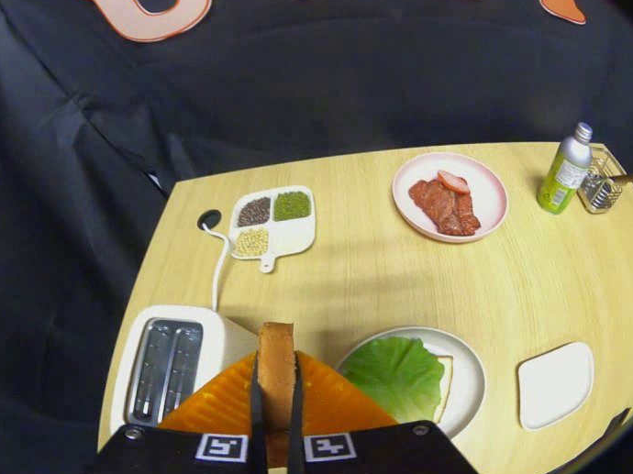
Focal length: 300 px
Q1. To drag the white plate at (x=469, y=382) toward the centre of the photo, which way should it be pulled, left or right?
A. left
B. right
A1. A. left

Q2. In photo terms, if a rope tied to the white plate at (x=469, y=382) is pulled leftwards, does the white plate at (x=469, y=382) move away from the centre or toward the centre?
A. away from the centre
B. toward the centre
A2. B. toward the centre

